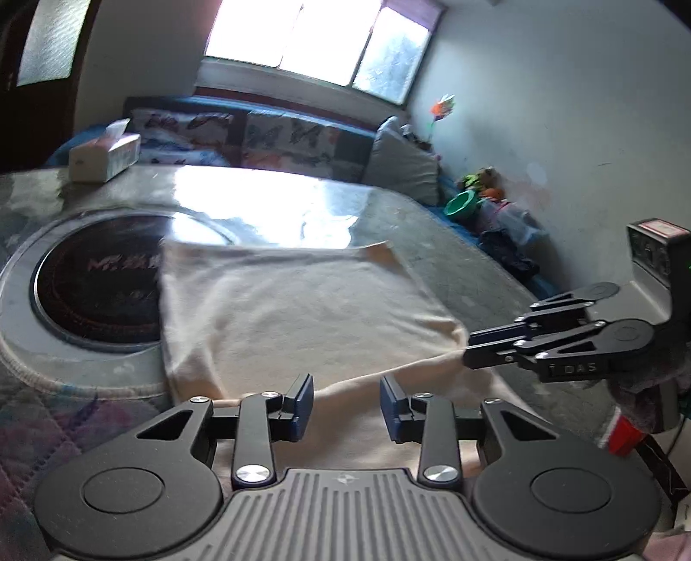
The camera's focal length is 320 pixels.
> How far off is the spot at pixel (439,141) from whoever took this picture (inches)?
I'd estimate 105.6 inches.
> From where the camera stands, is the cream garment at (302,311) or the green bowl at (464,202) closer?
Going with the cream garment.
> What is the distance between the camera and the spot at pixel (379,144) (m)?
That's 2.167 meters.
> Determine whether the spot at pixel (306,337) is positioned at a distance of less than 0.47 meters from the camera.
yes
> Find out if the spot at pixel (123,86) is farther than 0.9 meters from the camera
yes
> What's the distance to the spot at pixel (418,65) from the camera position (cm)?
The camera is 280.7 centimeters from the spot at pixel (418,65).
